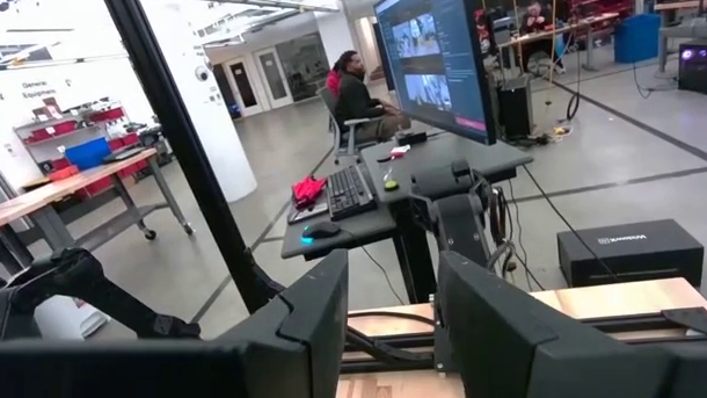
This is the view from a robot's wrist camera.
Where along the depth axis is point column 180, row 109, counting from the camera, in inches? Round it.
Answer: ~22 in.
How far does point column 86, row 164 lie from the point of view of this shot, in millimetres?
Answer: ~3530 mm.
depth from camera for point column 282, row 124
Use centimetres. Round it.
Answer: ~582 cm.
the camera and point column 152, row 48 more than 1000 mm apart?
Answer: No.
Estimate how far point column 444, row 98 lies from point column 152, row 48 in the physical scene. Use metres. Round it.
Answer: ~0.75 m.
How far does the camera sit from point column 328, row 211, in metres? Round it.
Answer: ~1.29 m.
